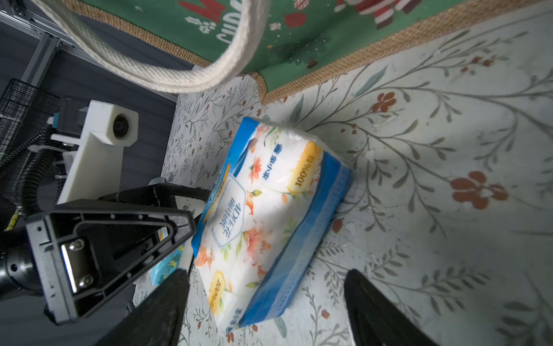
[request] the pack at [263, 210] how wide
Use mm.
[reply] about 94 millimeters
